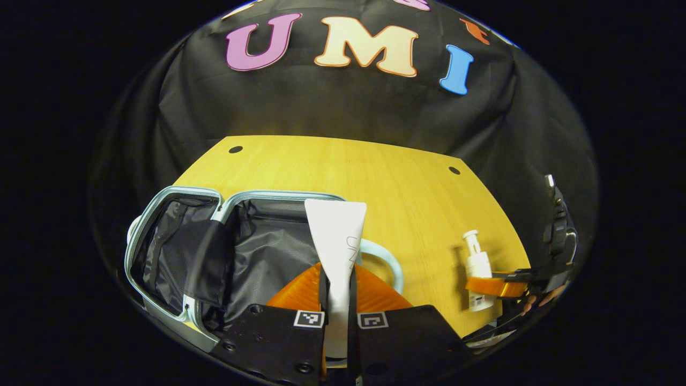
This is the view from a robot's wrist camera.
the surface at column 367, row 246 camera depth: 26 cm.
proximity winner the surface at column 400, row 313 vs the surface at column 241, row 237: The surface at column 400, row 313.
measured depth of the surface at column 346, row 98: 52 cm.
